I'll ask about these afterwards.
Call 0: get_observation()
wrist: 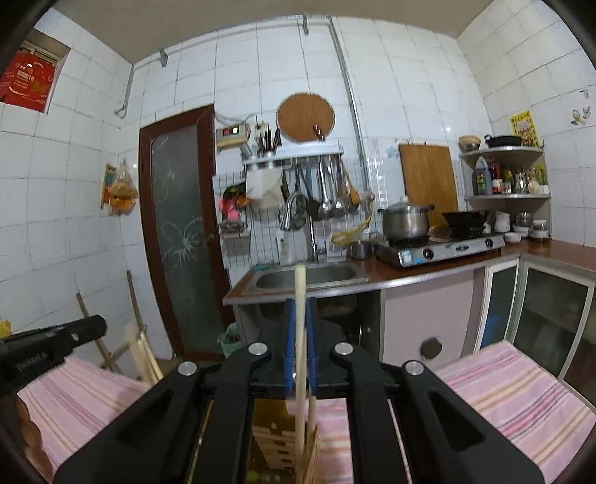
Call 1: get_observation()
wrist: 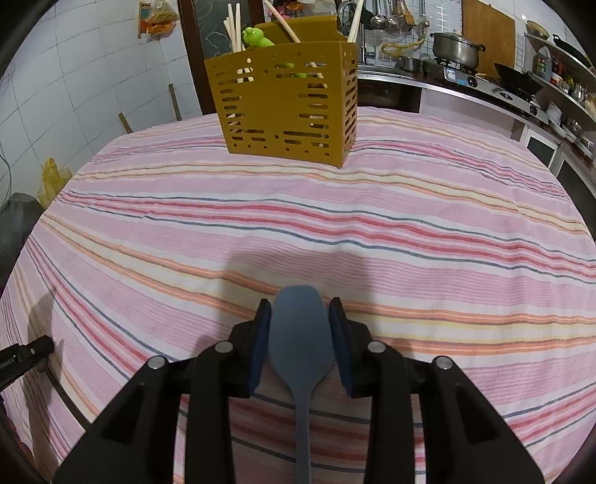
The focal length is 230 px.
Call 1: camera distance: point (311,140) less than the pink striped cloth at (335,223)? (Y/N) N
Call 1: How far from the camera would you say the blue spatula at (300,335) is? about 10.0 centimeters
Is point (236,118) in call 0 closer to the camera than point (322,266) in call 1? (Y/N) N
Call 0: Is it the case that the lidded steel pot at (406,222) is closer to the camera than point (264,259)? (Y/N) Y
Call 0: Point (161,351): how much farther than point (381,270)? about 56.0 centimeters
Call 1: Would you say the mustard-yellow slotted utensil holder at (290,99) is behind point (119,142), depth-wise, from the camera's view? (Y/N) N
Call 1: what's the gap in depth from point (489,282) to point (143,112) about 103.2 centimeters
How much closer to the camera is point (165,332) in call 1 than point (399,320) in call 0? 77.6 centimeters
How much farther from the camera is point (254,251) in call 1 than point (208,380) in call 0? 9.1 centimeters
